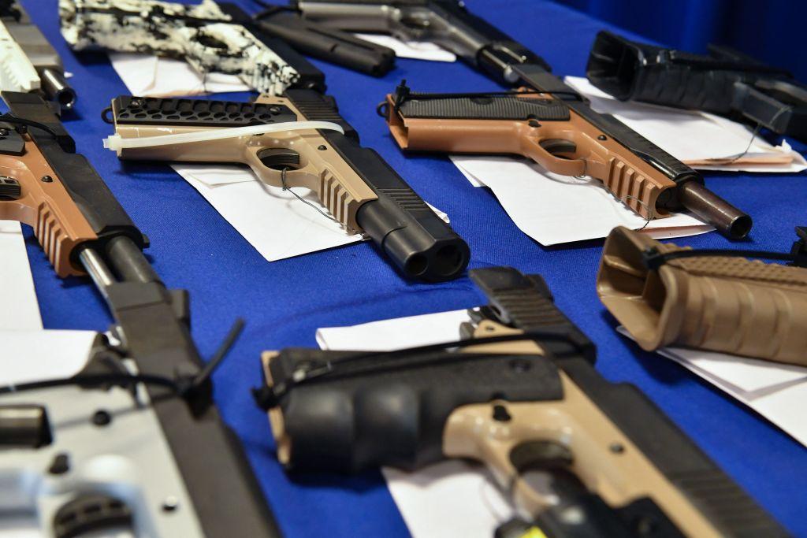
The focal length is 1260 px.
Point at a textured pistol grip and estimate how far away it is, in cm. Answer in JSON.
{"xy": [389, 406], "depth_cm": 48.5}
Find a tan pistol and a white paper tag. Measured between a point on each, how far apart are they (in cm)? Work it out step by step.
Tan pistol: pixel (558, 148), depth: about 71.6 cm
White paper tag: pixel (564, 203), depth: about 67.7 cm
Offset in the image plane: about 3.3 cm
Depth offset = 71.6 - 67.7 = 3.9 cm
Distance = sqrt(offset in the image plane^2 + depth offset^2) = sqrt(3.3^2 + 3.9^2) = 5.1 cm
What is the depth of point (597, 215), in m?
0.667
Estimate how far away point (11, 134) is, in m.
0.628
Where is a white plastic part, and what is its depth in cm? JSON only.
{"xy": [216, 135], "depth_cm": 66.2}
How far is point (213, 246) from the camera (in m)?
0.617
